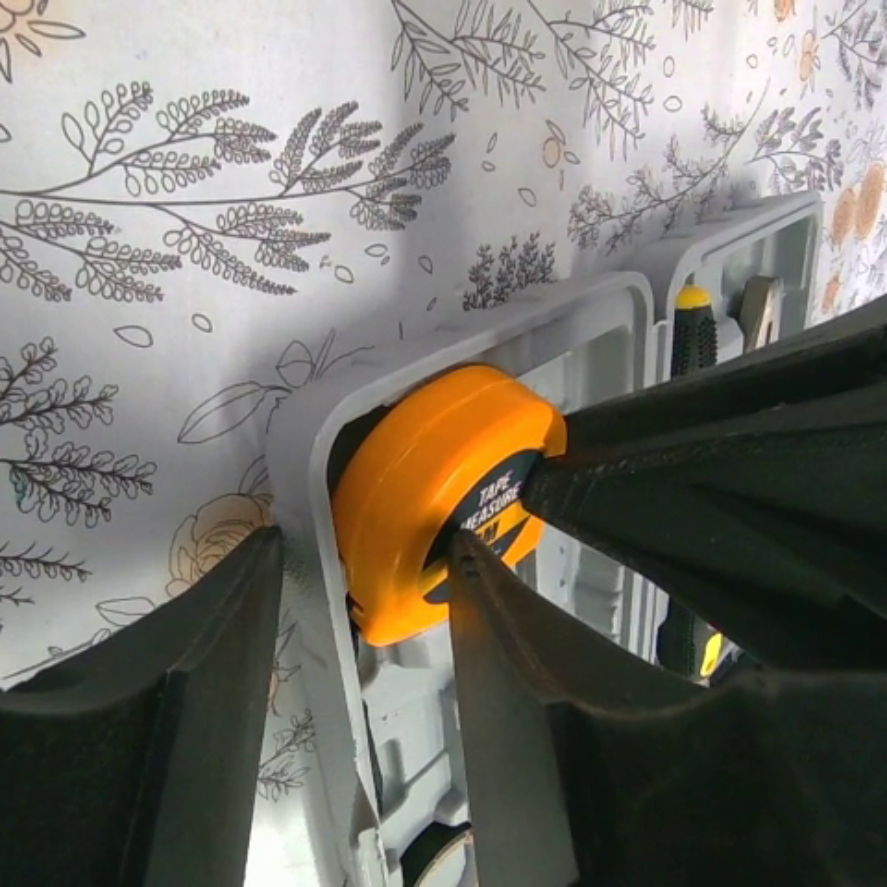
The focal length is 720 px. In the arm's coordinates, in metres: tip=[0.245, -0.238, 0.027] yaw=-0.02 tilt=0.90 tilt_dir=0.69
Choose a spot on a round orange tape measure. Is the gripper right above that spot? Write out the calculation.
Round orange tape measure: at (442, 466)
Where the gripper would land: (361, 542)
Offset right in the picture ≈ 0.006 m
Offset up in the picture ≈ 0.020 m
Picture right, in the arm's axes = (cos(yaw), sin(yaw)) = (cos(-0.02), sin(-0.02)) = (1.000, -0.020)
Picture up, in the arm's axes = (-sin(yaw), cos(yaw)) = (0.020, 1.000)
Move = offset right * picture right + offset up * picture up = 0.006 * (1.000, -0.020) + 0.020 * (0.020, 1.000) = (0.006, 0.020) m
Goal = tip + move = (0.245, -0.238) + (0.006, 0.020) = (0.251, -0.218) m
Distance to move = sqrt(0.006^2 + 0.020^2) = 0.021 m
Lined up (within 0.02 m)? 0.021 >= 0.02, so no
